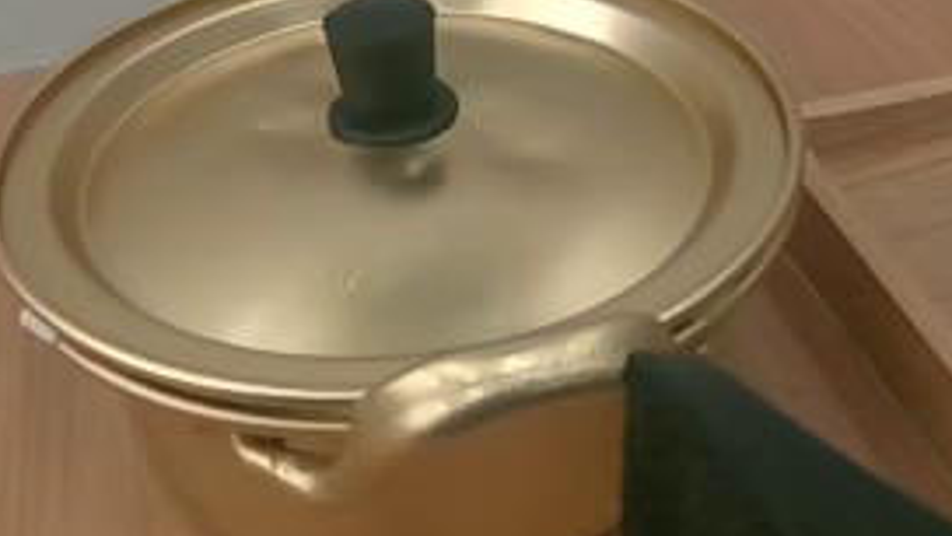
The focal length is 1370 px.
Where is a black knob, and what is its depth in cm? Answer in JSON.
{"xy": [386, 68], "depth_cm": 27.7}
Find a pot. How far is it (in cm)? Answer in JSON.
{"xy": [463, 499], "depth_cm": 24.9}
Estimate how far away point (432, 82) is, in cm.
28.5
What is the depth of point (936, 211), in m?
0.359
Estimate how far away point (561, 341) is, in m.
0.203
